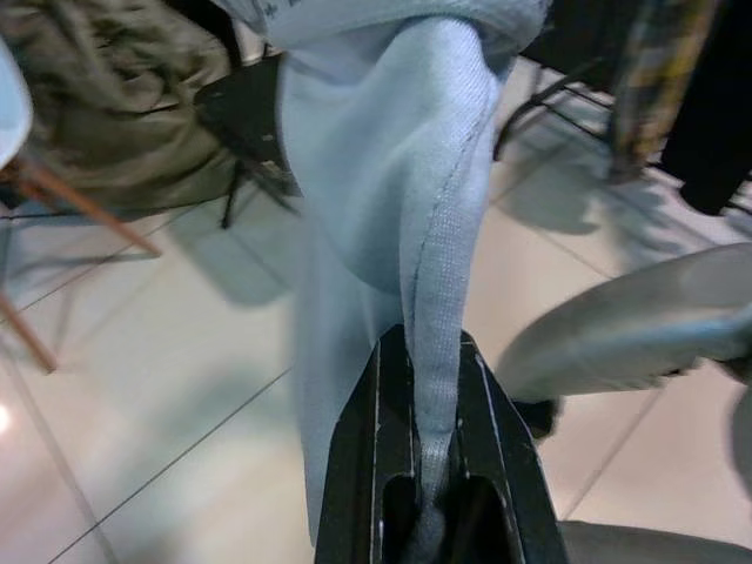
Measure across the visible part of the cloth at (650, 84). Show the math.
Physical size ≈ 12.9 cm
Edge pixels: (620, 73), (682, 97)
Size in pixels = √((682 − 620)² + (97 − 73)²) = 66 px
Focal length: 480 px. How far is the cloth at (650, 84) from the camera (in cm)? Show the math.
Depth = focal length × physical size / size in pixels = 480 × 12.9 / 66 = 93.8 cm
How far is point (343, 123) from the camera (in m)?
0.11
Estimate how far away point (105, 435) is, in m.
0.89
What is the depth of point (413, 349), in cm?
7.3
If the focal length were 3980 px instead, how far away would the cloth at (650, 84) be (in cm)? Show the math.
Depth = focal length × physical size / size in pixels = 3980 × 12.9 / 66 = 777.9 cm
